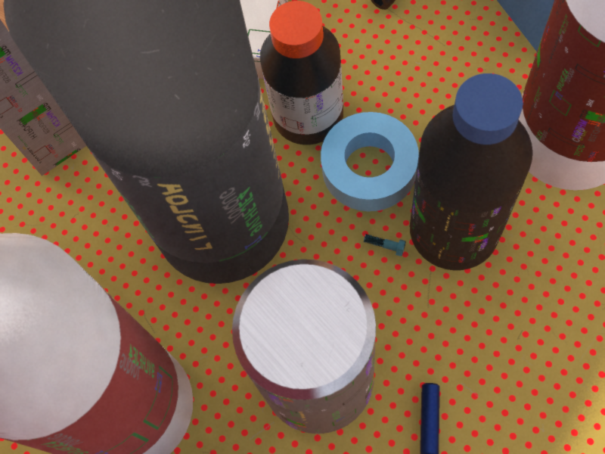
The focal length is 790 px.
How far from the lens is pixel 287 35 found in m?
0.44

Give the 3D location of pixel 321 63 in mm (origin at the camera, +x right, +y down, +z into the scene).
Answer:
(11, -95, 460)

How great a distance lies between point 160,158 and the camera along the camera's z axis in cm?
33.8

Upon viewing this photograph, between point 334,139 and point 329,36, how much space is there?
0.231 feet

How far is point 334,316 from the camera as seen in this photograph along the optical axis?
359mm

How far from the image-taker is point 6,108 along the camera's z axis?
46.6 cm

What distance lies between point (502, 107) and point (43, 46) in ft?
0.65

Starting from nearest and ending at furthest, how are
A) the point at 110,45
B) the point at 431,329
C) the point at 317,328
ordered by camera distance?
1. the point at 110,45
2. the point at 317,328
3. the point at 431,329

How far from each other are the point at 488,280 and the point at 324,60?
167 millimetres

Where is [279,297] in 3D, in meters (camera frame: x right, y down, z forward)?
(-0.011, 0.033, 0.364)

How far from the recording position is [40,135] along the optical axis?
0.50 m

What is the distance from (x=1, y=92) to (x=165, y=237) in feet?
0.42

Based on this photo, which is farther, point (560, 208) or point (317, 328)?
point (560, 208)

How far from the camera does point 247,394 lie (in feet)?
1.54

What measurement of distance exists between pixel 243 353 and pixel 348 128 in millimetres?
204

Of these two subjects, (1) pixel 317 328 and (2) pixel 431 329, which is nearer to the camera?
(1) pixel 317 328

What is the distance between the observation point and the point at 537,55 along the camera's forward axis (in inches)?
17.46

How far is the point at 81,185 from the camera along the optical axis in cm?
53.2

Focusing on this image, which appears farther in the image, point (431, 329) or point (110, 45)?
point (431, 329)

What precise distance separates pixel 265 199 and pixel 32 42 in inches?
6.86

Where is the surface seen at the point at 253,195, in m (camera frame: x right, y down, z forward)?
(-0.025, -0.016, 0.414)

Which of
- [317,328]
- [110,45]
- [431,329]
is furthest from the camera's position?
[431,329]

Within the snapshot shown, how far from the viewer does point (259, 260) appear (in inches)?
19.13
